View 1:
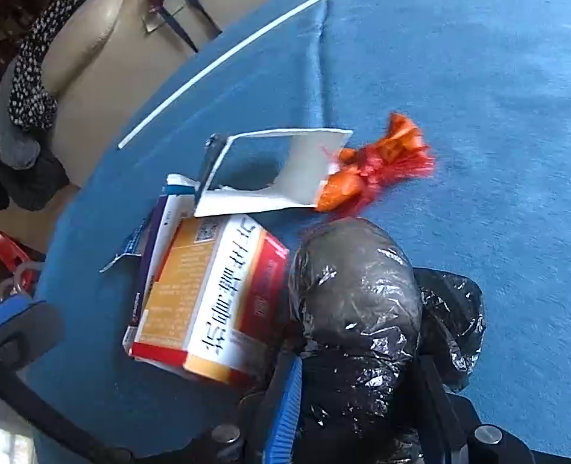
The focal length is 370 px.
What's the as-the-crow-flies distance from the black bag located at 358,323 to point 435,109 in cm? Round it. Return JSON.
{"estimate_cm": 17}
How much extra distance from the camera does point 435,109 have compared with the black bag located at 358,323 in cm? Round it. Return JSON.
{"estimate_cm": 11}
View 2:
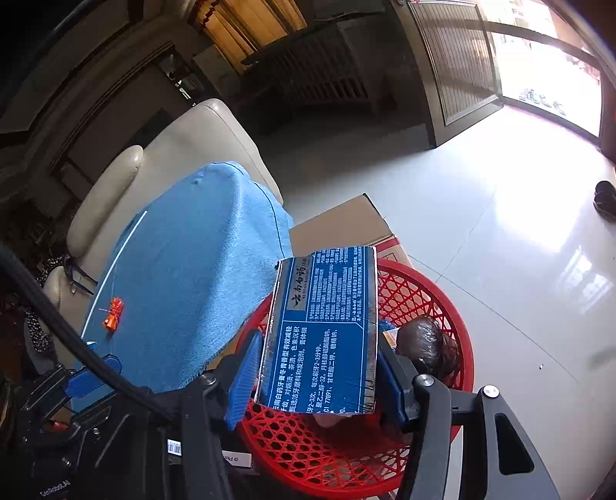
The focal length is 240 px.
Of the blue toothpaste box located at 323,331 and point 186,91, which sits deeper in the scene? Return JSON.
{"estimate": "point 186,91"}
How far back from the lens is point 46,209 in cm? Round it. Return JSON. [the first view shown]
{"estimate_cm": 132}
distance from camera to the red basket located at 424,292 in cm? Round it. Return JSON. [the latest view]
{"estimate_cm": 21}
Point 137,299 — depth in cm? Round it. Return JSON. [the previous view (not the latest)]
{"estimate_cm": 22}
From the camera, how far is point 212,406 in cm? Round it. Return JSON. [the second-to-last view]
{"estimate_cm": 18}
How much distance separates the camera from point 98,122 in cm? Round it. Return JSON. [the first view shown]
{"estimate_cm": 89}
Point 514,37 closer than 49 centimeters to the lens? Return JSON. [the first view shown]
{"estimate": true}
